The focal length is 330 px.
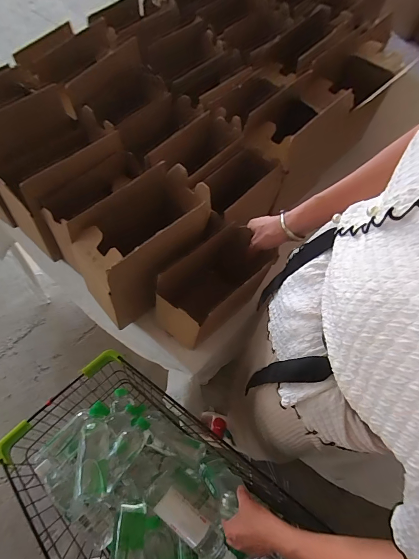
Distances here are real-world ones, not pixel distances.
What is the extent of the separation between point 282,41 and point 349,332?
908 millimetres

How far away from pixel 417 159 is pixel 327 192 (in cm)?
25.6

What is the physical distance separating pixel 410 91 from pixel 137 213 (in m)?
1.095

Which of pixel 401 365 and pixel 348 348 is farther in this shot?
pixel 348 348

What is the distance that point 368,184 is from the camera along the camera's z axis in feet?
1.659

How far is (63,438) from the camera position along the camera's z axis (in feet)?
2.277

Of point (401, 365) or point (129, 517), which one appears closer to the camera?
point (401, 365)

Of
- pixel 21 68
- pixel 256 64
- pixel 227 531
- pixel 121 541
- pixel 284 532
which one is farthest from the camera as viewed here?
pixel 256 64

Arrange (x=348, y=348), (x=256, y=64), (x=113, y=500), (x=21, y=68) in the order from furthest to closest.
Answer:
(x=256, y=64) → (x=21, y=68) → (x=113, y=500) → (x=348, y=348)

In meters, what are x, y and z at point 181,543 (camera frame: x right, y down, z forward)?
(-0.060, 0.567, 0.603)

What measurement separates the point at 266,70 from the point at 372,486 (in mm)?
1124

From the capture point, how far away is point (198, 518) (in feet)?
1.935

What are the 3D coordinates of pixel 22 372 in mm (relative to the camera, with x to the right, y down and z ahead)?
(-827, 417, 1313)

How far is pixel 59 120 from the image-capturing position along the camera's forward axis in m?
0.790

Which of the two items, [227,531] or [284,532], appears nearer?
[284,532]

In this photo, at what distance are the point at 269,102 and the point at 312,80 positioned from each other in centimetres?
15.3

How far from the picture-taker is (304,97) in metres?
0.877

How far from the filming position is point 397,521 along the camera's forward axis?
0.832ft

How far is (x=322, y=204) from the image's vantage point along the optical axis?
55.4 centimetres

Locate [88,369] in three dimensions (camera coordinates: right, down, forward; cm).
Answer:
(-25.6, 19.3, 64.3)

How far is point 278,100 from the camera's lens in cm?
81.2

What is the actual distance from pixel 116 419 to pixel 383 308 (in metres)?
0.685

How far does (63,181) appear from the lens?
0.653 m
